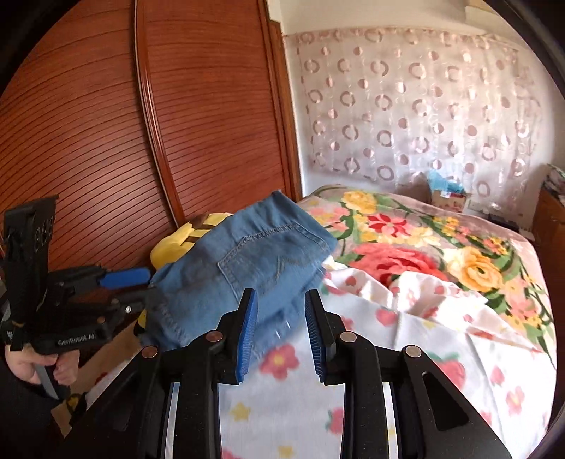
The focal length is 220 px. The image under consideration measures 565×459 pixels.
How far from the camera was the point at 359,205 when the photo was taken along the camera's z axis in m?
1.233

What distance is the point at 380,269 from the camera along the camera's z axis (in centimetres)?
80.0

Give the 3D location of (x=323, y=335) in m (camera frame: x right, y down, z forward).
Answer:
(0.017, 0.036, 0.081)

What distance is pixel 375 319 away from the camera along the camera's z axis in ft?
1.123

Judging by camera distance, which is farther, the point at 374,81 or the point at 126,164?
the point at 374,81

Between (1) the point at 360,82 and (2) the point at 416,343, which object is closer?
(2) the point at 416,343

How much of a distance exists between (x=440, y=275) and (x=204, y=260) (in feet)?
2.833

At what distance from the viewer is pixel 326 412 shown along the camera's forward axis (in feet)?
0.747

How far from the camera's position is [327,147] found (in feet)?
6.724

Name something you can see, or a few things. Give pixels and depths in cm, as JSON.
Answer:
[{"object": "sheet", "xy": [283, 406], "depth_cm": 24.3}]

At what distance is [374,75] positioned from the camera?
137.4cm

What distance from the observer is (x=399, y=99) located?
1393 millimetres

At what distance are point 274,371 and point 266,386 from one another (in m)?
0.025

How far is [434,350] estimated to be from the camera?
265 millimetres

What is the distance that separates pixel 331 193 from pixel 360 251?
613mm

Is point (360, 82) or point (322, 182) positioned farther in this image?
point (322, 182)

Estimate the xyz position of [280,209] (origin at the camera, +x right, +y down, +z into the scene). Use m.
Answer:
(0.000, -0.063, 0.413)

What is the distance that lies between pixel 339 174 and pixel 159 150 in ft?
6.081
